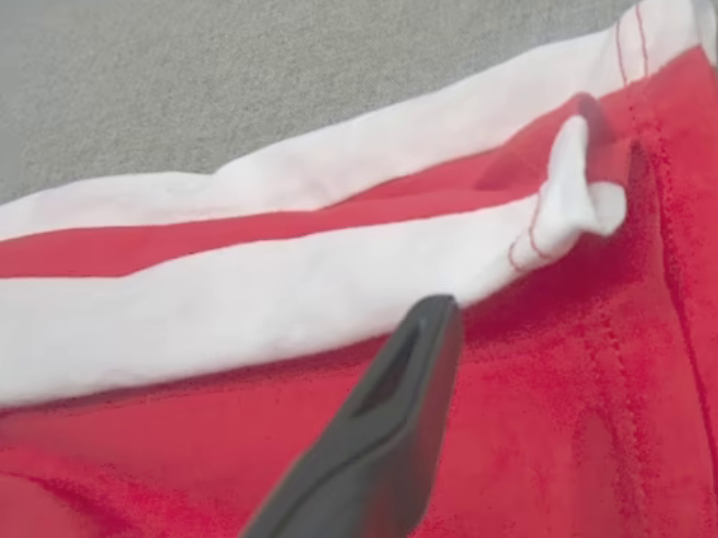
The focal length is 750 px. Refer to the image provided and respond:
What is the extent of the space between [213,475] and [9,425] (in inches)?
2.81

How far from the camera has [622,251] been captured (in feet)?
0.42

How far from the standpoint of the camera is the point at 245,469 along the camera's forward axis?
162mm

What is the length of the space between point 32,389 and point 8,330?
0.02 metres

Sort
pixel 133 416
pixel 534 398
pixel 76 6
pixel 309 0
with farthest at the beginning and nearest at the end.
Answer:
1. pixel 76 6
2. pixel 309 0
3. pixel 133 416
4. pixel 534 398

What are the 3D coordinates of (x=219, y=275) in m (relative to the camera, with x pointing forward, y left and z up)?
(0.175, 0.028, -0.001)

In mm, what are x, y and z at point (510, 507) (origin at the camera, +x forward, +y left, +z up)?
(124, -24, -40)

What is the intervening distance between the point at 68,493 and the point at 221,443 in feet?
0.15

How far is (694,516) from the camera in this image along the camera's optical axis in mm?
104

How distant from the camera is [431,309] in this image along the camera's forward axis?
0.10 metres

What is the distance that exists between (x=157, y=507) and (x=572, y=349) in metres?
0.10

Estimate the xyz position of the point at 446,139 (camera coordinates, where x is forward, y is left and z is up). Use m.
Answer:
(0.168, -0.019, 0.029)

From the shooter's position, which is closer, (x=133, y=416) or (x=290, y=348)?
(x=290, y=348)

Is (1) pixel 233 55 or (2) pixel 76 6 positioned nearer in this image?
(1) pixel 233 55

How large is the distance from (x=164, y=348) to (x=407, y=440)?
10.6cm

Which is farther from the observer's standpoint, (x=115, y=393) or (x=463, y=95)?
(x=115, y=393)

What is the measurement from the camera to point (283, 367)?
0.545 feet

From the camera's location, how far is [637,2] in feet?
0.51

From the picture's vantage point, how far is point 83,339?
195 millimetres

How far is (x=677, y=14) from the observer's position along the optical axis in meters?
0.14

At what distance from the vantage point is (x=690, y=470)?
4.21 inches

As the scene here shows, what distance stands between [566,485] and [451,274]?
4.2cm

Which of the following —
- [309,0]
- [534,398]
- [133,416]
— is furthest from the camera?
[309,0]
